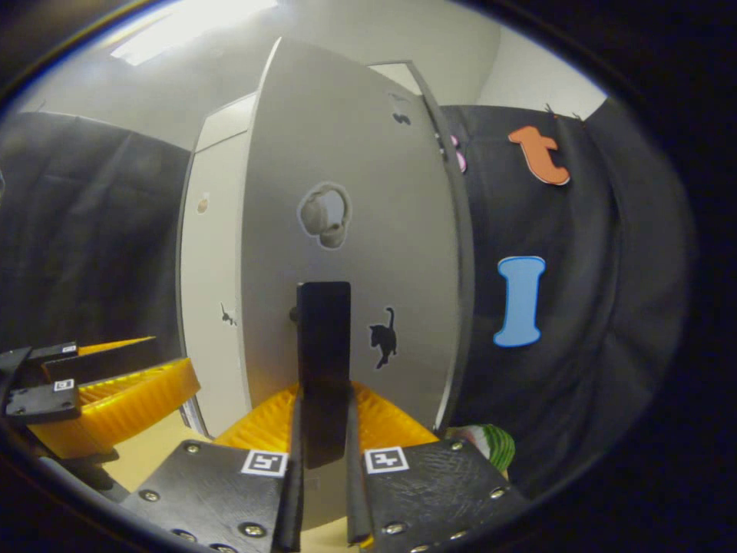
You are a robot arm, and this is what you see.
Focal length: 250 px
Does the camera see point [356, 233] from a shorter distance than point [334, 315]?
No
Tell me if point [259, 250] is beyond 8 inches from the camera.
No
Quick sanity check: point [500, 363] more than 20 inches out from the camera?
Yes
Say which is more distant from the camera: point [457, 439] or point [306, 289].
Point [306, 289]
How far apart are point [356, 233] and point [306, 289] in real space, point to point?
2.9 inches
At what distance from the camera does point [253, 276] appear?
5.2 inches
In the actual world, point [334, 315] is how far from point [500, 363]?
26.8 inches
